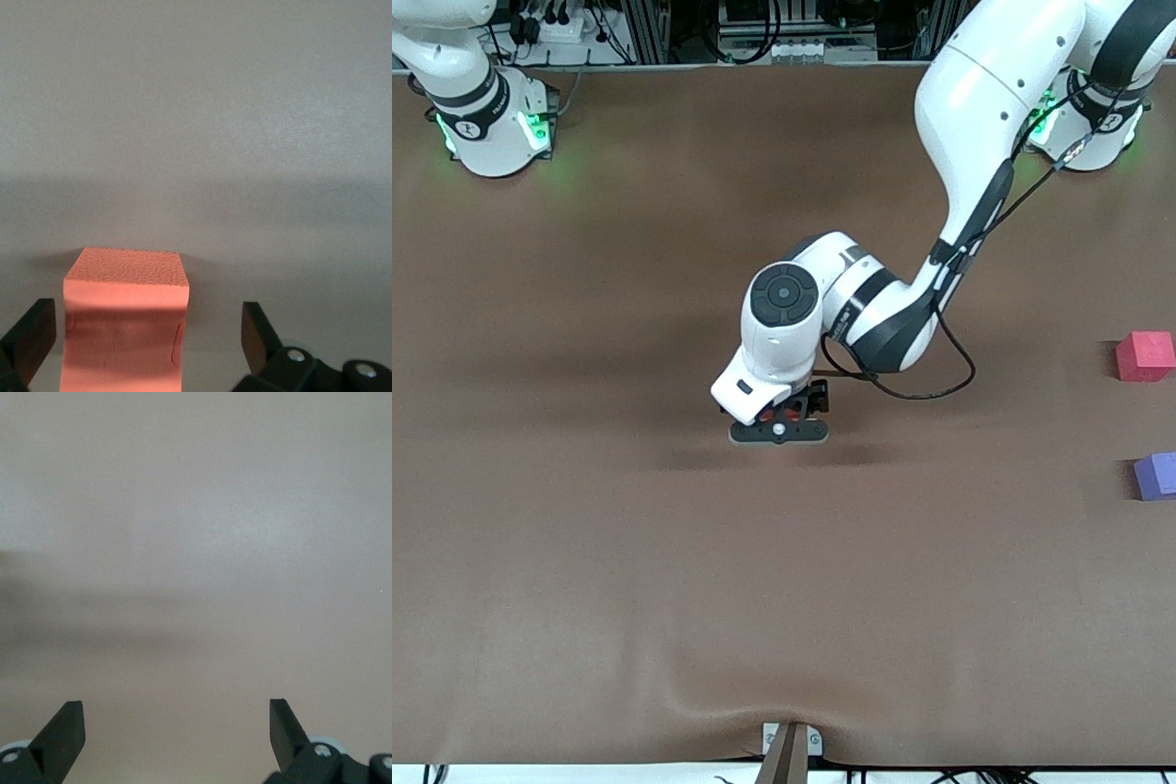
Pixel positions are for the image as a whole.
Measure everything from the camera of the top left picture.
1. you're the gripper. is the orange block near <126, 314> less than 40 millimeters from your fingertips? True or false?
true
